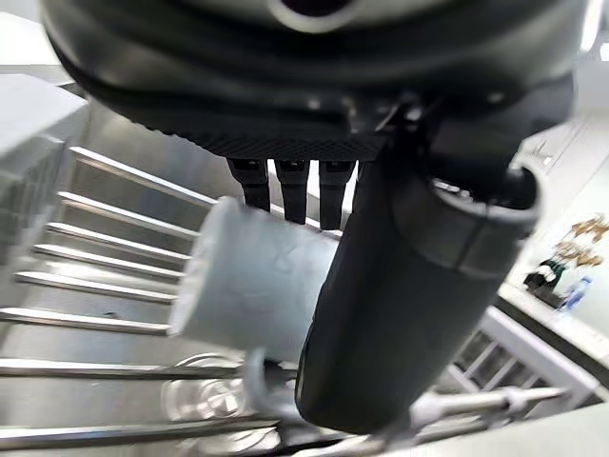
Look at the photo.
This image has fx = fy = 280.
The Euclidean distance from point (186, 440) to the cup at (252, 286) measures 7 cm.
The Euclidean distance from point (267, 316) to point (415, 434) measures 6 cm.
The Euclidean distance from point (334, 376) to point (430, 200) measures 4 cm.
